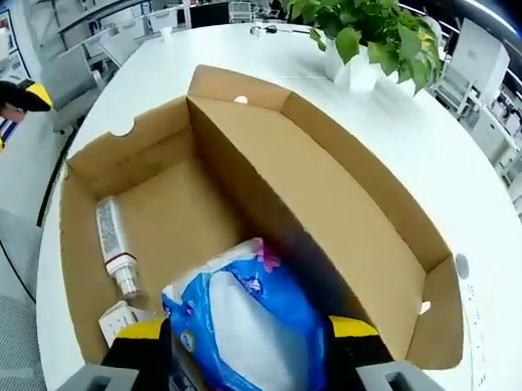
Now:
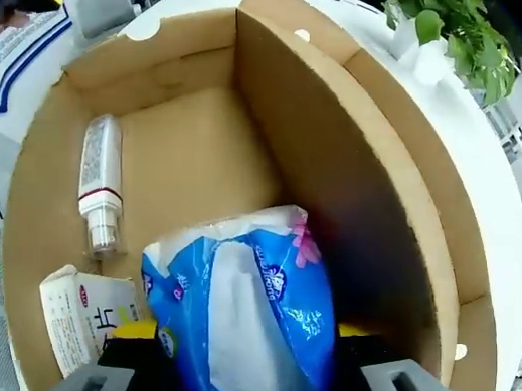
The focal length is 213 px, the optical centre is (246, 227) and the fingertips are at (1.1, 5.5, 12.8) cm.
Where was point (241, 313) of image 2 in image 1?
[234, 310]
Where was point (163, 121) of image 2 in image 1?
[152, 194]
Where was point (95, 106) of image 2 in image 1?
[96, 189]
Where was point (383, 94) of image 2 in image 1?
[317, 128]
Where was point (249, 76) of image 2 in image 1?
[206, 147]
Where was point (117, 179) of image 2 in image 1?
[129, 245]
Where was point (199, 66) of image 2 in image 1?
[170, 145]
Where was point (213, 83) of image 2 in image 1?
[182, 156]
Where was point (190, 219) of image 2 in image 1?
[188, 264]
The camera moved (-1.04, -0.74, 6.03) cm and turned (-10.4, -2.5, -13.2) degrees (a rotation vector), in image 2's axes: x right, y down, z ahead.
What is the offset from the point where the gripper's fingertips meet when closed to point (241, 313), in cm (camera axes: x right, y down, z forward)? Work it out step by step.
Same point in image 1: (234, 310)
Lens distortion: small
With the camera's turn undone = (234, 310) rotated by (10.4, 2.5, 13.2) degrees = (230, 265)
Disparity in y = 265 − 313 = -48 px
Pixels from centre = 265 − 227 = 38 px
Depth = (focal length × move down − pixels from centre × move ahead) / disparity = (213 × (-0.74) − 38 × 6.03) / (-48) = (-157.62 − 229.14) / (-48) = -386.76 / (-48) = 8.1 cm
Right of the camera ≈ -0.2 cm
Down from the camera ≈ 3.5 cm
Offset = (right, down, depth) − fingertips = (-0.2, 3.5, 8.1) − (1.1, 5.5, 12.8) = (-1.3, -2.0, -4.7) cm
Between the fingers? no
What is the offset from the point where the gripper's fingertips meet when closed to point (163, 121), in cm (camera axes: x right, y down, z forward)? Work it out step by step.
Same point in image 1: (152, 194)
Lens distortion: too large to triangulate
Estimated depth ≈ 16.3 cm
Right of the camera ≈ -7.4 cm
Down from the camera ≈ -9.5 cm
Offset = (right, down, depth) − fingertips = (-7.4, -9.5, 16.3) − (1.1, 5.5, 12.8) = (-8.5, -15.0, 3.5) cm
Between the fingers? no
